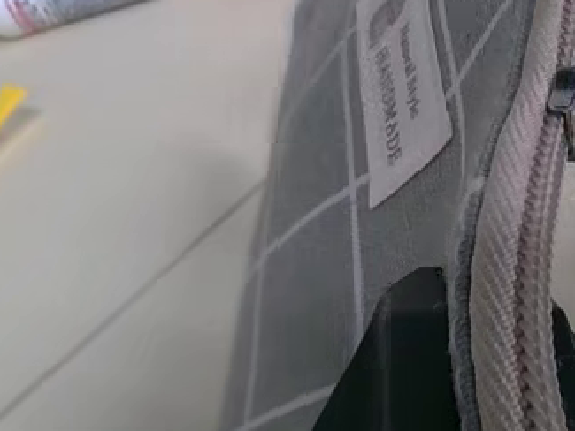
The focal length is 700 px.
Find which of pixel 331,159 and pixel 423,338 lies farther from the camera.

pixel 331,159

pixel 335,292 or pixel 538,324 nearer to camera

pixel 538,324

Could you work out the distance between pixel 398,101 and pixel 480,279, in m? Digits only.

0.066

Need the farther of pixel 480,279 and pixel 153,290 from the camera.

pixel 153,290

